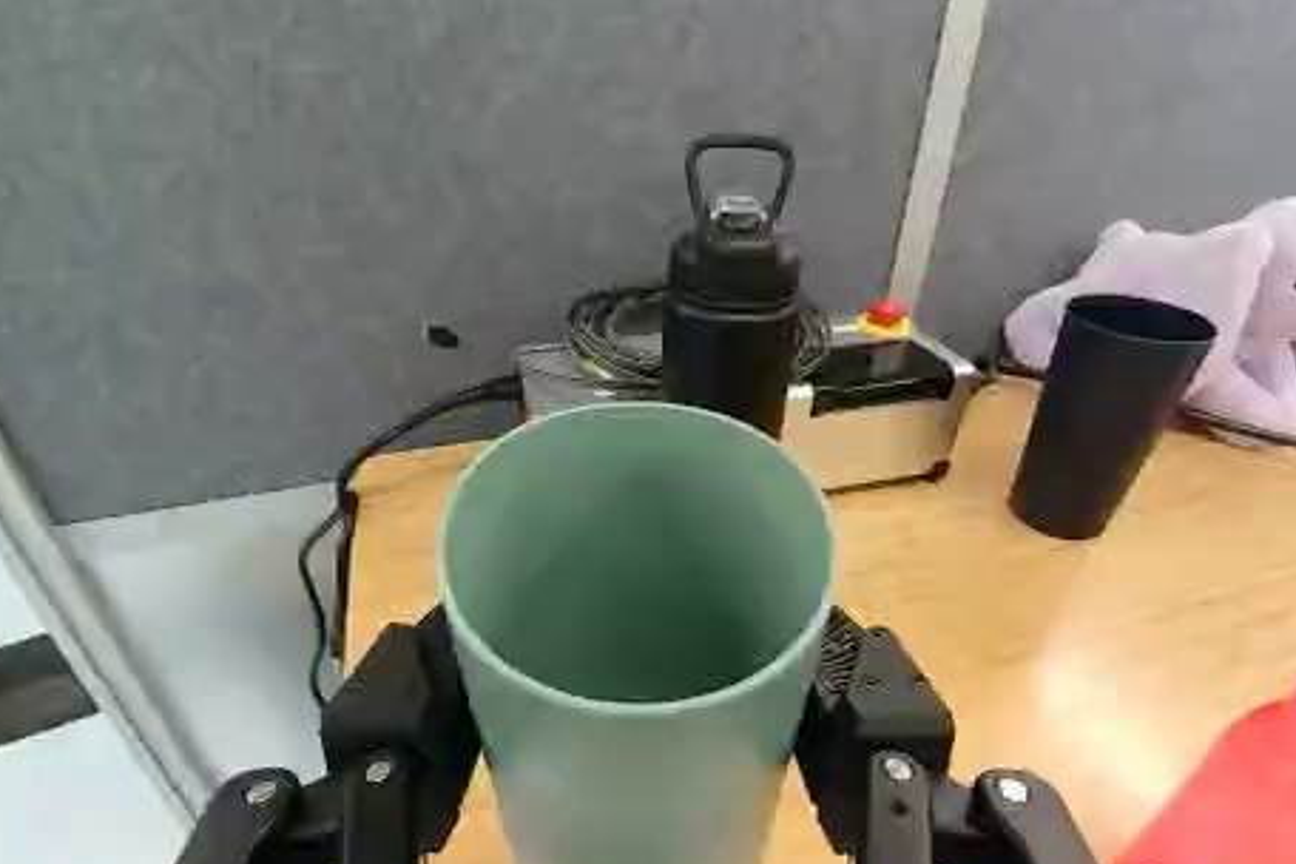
The maximum extent of the black cup at pixel (1107, 410) is roughly 179 mm.
Judging by eye, the black bottle at pixel (731, 319) is 343 mm from the camera.
The green cup at pixel (643, 859) and the black cup at pixel (1107, 410) are 471 mm apart.
